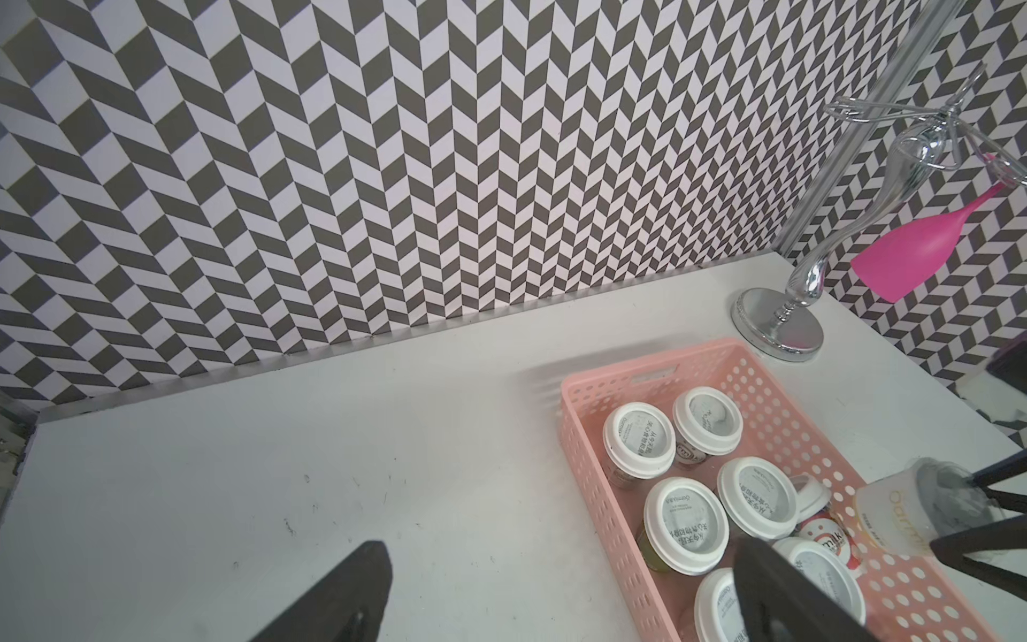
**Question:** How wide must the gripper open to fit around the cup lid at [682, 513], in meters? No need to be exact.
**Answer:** Roughly 0.07 m.

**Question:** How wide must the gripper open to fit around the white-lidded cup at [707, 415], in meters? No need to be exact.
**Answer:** Roughly 0.07 m.

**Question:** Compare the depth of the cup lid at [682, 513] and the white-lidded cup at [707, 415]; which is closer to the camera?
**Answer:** The cup lid.

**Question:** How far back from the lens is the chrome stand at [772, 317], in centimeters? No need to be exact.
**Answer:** Roughly 60 cm.

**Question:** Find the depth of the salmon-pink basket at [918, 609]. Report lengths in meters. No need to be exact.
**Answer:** Roughly 0.31 m.

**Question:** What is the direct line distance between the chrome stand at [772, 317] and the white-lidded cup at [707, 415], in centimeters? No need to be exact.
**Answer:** Roughly 31 cm.

